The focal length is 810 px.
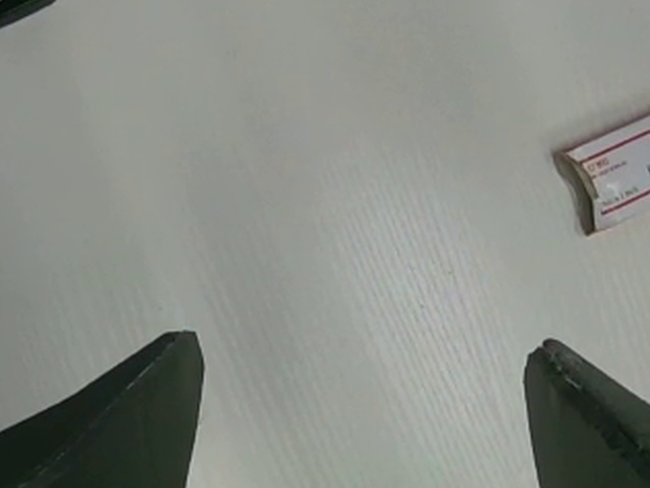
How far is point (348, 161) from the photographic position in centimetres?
33.3

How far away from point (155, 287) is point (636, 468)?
24.2 centimetres

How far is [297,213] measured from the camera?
0.326 metres

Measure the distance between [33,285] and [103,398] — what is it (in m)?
0.200

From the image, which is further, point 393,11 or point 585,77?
point 585,77

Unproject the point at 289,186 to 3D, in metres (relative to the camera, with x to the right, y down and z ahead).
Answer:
(-0.014, -0.023, 0.326)

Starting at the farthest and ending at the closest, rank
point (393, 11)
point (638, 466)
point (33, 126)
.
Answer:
1. point (393, 11)
2. point (33, 126)
3. point (638, 466)

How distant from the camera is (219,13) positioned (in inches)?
12.71

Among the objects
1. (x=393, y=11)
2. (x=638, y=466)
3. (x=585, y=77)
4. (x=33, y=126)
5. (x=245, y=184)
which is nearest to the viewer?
(x=638, y=466)

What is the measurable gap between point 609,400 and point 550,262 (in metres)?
0.256

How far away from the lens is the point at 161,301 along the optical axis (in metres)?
0.308

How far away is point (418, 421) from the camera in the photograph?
1.093 feet

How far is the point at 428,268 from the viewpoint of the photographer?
33.9 cm

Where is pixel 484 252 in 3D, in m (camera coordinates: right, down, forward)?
(0.069, 0.004, 0.347)

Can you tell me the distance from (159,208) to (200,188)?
0.018m

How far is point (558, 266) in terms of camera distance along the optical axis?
0.357 m

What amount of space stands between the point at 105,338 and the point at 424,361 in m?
0.129

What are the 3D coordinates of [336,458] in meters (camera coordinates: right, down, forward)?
(0.005, 0.086, 0.322)

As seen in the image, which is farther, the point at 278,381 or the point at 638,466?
the point at 278,381

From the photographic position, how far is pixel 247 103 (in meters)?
0.324

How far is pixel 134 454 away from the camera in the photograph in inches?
4.35

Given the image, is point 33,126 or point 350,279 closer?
point 33,126

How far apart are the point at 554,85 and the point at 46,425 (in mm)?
312
